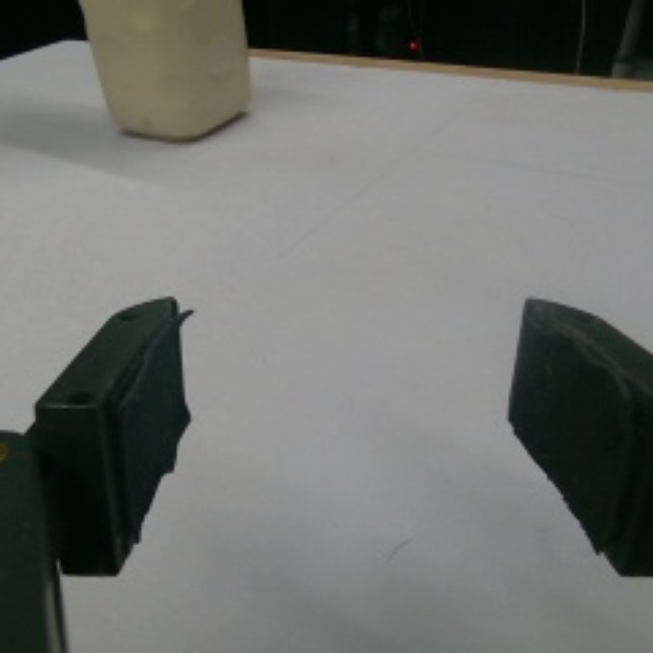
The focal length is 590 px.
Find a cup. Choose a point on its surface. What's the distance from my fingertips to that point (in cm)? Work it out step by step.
Where the fingertips would meet: at (347, 360), depth ≈ 11.2 cm
Cup: at (170, 63), depth ≈ 34.6 cm
Ahead = object depth − fingertip depth = 34.6 − 11.2 = 23.4 cm
Right of the fingertips ≈ -8.6 cm
Down from the fingertips ≈ -16.0 cm
Straight-line distance = √(ahead² + right² + down²) = √(23.4² + (-8.6)² + (-16.0)²) = 29.6 cm
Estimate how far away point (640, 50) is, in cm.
138.2
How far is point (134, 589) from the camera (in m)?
0.142
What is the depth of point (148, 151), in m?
0.374
